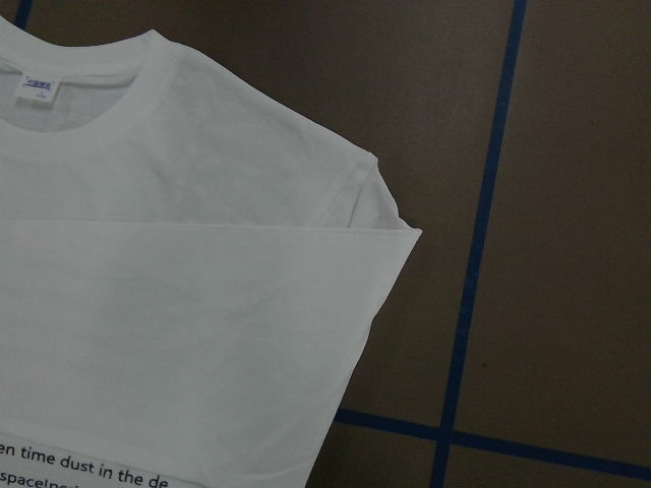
<question>690 millimetres — is the surface at (x=403, y=80) closer than that to the camera?</question>
<answer>yep</answer>
<question>How much distance separates the camera from the surface at (x=78, y=352)? A rough figure will do. Write numbers in words.</question>
<answer>three hundred fifty millimetres</answer>
<question>How far is the surface at (x=408, y=424) from me, looking through this camera? A rough figure will do. Write numbers in words.</question>
<answer>three hundred fifty-one millimetres</answer>
<question>need distance the surface at (x=113, y=443) to the surface at (x=284, y=185)
A rough figure will do. Write numbers in words.</question>
<answer>two hundred twenty-nine millimetres</answer>
<question>depth of the surface at (x=211, y=111)
A rough figure will do. Write numbers in words.</question>
<answer>three hundred seventy-five millimetres</answer>
